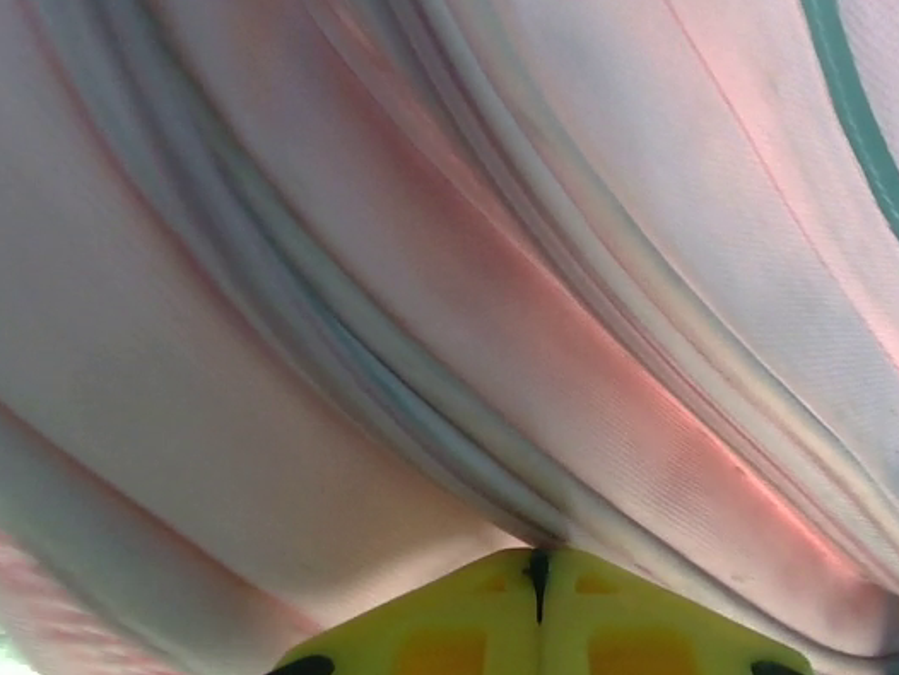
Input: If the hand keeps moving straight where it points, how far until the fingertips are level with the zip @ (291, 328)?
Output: 0.012 metres
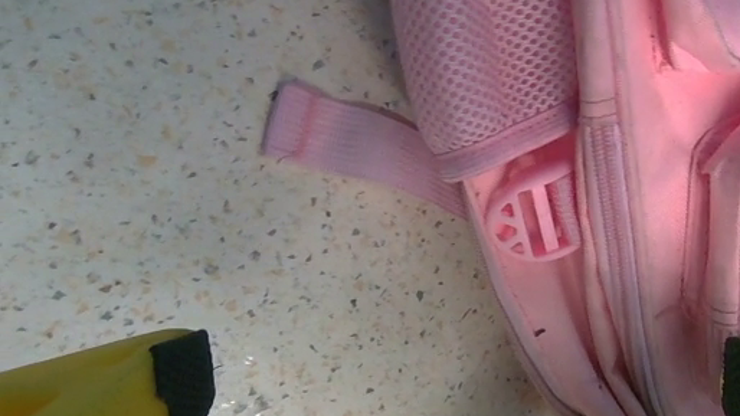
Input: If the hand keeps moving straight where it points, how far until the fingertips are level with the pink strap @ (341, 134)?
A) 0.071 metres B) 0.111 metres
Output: B
